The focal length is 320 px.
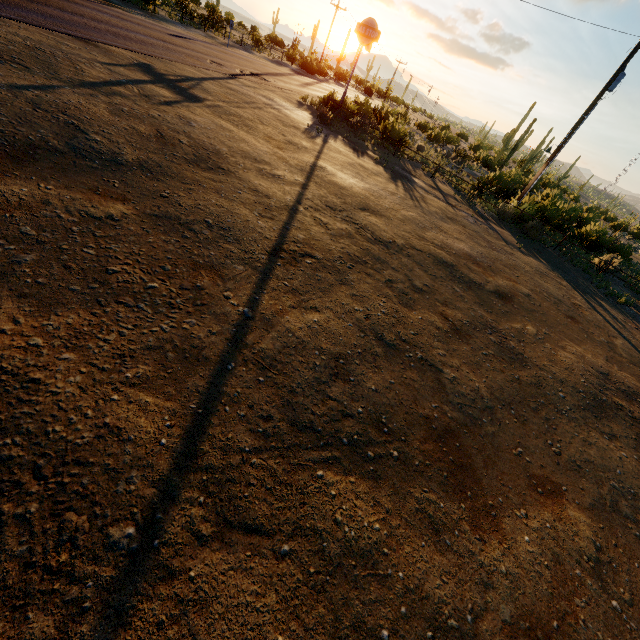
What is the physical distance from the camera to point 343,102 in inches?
768

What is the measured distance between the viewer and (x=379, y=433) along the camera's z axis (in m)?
3.54

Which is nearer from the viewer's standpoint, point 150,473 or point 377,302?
point 150,473

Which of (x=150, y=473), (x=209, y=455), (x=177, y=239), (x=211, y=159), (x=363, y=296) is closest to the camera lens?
(x=150, y=473)

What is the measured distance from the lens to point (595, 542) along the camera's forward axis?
359 centimetres

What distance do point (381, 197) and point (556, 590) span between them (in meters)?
9.71

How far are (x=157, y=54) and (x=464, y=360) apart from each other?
50.2 feet

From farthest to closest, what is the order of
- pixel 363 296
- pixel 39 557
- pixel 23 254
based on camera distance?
1. pixel 363 296
2. pixel 23 254
3. pixel 39 557

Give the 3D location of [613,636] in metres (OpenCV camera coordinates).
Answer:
(2.65, 2.86, 2.89)

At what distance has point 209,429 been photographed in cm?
284

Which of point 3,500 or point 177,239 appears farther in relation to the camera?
point 177,239

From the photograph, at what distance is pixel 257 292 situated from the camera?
14.7 ft

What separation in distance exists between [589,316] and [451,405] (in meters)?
8.89

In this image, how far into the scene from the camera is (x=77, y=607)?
5.95 ft

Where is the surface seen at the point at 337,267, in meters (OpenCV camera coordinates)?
(0.32, -0.96, 5.88)

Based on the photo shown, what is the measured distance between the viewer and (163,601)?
6.42 ft

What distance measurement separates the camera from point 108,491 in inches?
88.1

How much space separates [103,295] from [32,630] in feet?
8.88

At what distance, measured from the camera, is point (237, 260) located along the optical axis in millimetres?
4828

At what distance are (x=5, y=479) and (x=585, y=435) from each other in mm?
6938

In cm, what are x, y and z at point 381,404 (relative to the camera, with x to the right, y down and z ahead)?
(74, 102, 385)

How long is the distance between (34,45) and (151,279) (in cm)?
853
